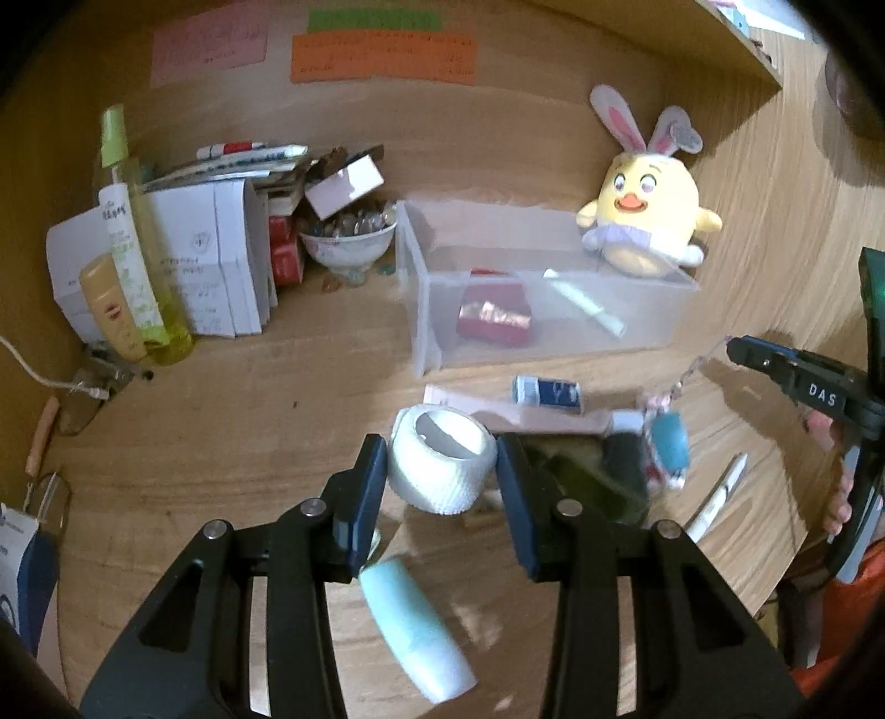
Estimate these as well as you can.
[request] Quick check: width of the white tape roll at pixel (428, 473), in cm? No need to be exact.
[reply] around 3 cm
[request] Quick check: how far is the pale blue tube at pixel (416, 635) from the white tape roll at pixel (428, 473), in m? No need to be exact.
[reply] around 0.08 m
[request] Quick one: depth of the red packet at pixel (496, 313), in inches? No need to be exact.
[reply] around 9 in
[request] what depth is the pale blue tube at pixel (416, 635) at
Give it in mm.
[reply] around 103 mm
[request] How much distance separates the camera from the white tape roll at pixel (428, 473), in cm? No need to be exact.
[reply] around 10 cm
